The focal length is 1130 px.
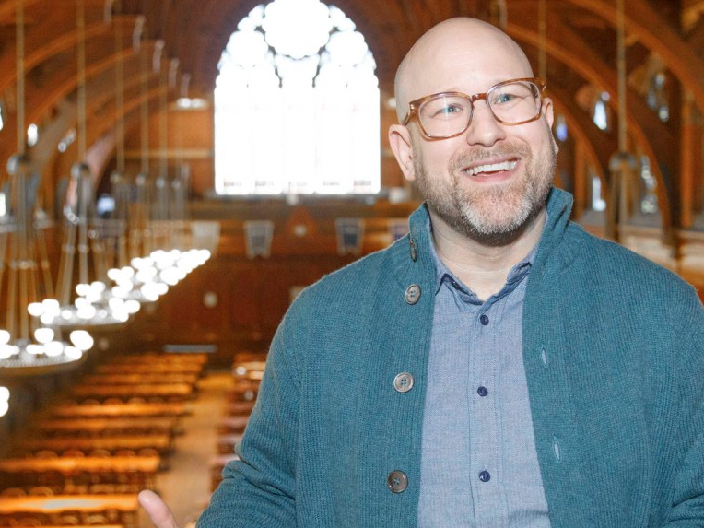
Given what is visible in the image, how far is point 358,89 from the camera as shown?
2646cm

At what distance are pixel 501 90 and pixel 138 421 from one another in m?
13.7

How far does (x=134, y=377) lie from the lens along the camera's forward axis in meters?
19.2

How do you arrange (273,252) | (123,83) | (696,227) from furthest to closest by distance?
(273,252) → (123,83) → (696,227)

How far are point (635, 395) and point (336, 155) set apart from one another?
25203mm

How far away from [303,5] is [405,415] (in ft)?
82.9

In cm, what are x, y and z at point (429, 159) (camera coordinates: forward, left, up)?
(169, -12, 16)

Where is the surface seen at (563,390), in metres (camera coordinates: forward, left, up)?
(1.61, -0.30, -0.18)

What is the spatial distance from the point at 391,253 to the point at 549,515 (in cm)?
48

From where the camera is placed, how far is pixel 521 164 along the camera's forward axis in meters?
1.66

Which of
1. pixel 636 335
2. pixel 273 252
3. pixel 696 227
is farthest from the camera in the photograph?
pixel 273 252

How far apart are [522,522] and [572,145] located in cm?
1687

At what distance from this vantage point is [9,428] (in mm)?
16344

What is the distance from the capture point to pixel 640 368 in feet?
5.24

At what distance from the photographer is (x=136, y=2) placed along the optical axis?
1459 cm

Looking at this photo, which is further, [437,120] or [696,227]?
[696,227]

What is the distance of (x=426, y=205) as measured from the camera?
1.78 m

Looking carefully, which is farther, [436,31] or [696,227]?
[696,227]

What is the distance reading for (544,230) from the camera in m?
1.74

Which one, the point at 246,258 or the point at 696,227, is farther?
the point at 246,258

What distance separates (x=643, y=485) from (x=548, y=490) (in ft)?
0.45

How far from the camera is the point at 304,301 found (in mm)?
1805

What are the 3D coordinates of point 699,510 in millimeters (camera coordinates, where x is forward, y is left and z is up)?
(1564, -484, -342)
